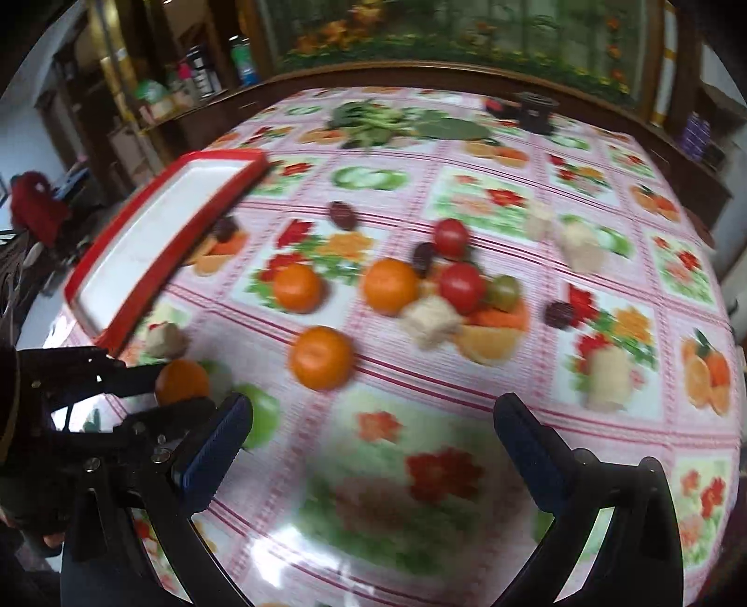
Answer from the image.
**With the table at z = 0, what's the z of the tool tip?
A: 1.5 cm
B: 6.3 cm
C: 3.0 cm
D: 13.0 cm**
C

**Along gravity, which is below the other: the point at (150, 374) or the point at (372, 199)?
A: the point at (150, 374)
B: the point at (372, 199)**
B

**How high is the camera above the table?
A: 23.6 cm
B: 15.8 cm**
B

